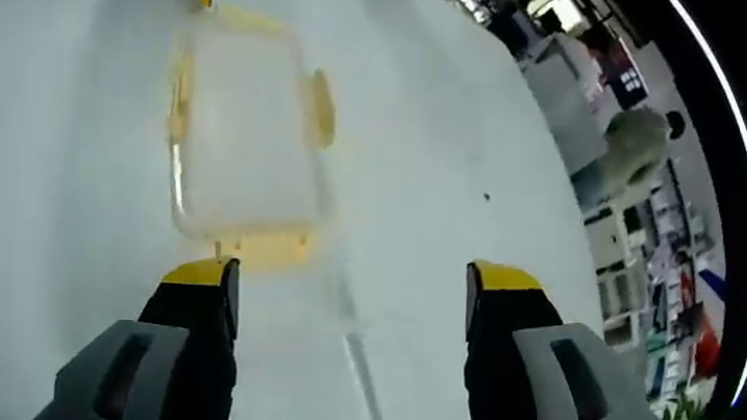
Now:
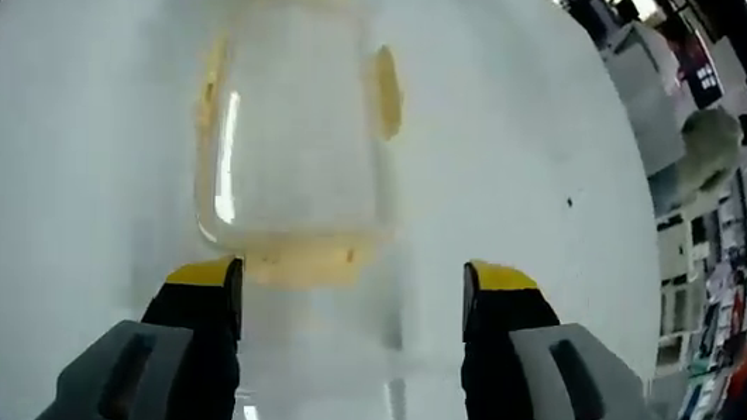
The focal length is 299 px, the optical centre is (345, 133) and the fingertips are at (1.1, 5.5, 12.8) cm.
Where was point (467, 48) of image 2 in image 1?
[390, 68]
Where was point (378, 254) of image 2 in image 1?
[323, 241]
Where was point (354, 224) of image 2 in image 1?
[300, 217]
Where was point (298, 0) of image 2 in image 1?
[243, 24]
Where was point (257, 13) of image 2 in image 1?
[207, 35]
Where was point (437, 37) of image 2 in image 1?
[364, 59]
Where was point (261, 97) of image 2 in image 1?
[219, 112]
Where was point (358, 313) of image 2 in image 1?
[310, 290]
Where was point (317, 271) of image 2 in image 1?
[275, 254]
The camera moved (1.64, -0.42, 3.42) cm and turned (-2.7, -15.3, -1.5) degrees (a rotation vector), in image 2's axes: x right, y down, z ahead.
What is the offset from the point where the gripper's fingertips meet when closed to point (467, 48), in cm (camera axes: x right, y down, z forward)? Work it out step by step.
Same point in image 1: (390, 68)
Lens distortion: too large to triangulate
Depth by eye ≈ 28.2 cm
Right of the camera ≈ 12.5 cm
Down from the camera ≈ -8.7 cm
From the fingertips = (right, down, depth) - fingertips = (12.5, -8.7, 28.2) - (1.1, 5.5, 12.8) = (11.4, -14.2, 15.4) cm
Between the fingers? no
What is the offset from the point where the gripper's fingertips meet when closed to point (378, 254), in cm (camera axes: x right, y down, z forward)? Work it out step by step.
Same point in image 1: (323, 241)
Lens distortion: small
With the camera's turn undone = (323, 241) rotated by (2.7, 15.3, 1.5) degrees = (401, 227)
Disparity in y = 227 - 254 = -27 px
Pixels from centre = 227 - 133 = 94 px
Depth = (focal length × move down - pixels from centre × move ahead) / disparity = (299 × (-0.42) - 94 × 3.42) / (-27) = (-125.58 - 321.48) / (-27) = -447.06 / (-27) = 16.6 cm
Right of the camera ≈ 1.9 cm
Down from the camera ≈ 7.2 cm
From the fingertips = (right, down, depth) - fingertips = (1.9, 7.2, 16.6) - (1.1, 5.5, 12.8) = (0.8, 1.7, 3.8) cm
Between the fingers? no
